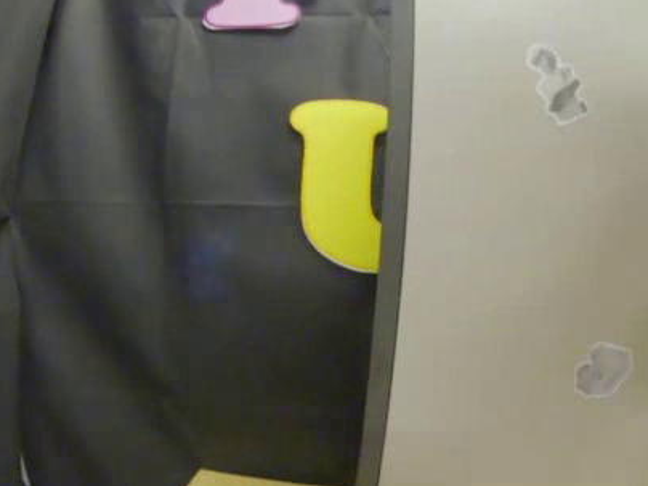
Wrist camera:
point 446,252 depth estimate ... 13.4in
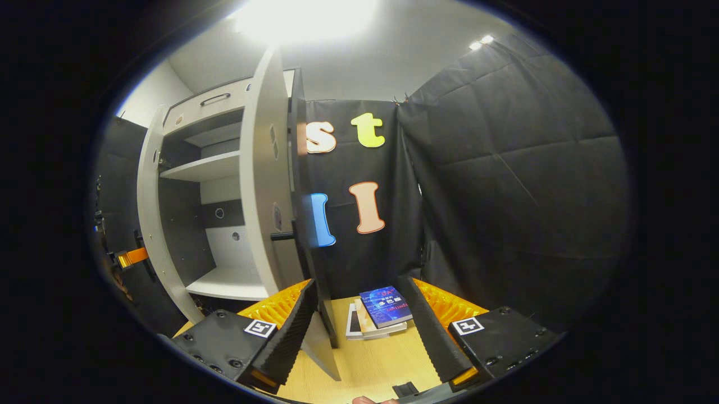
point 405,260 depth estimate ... 40.3in
